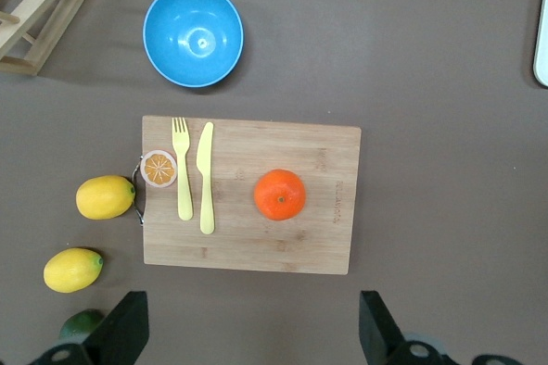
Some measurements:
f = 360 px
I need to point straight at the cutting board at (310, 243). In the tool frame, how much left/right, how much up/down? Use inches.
Move the gripper 2.4 inches right and 3.9 inches down.
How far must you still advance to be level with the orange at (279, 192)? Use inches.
Around 13.1 inches forward.
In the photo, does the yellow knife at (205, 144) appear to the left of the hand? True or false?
True.
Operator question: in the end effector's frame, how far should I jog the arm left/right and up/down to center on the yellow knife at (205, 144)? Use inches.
The in-plane displacement from the gripper axis to the yellow knife at (205, 144) amounts to 3.9 inches left and 2.2 inches up.
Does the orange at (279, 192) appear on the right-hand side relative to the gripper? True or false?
True.
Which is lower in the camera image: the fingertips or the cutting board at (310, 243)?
The fingertips are lower in the camera image.
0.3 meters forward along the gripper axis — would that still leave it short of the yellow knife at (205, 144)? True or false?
True.
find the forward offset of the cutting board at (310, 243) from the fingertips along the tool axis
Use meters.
The cutting board at (310, 243) is 0.398 meters ahead.
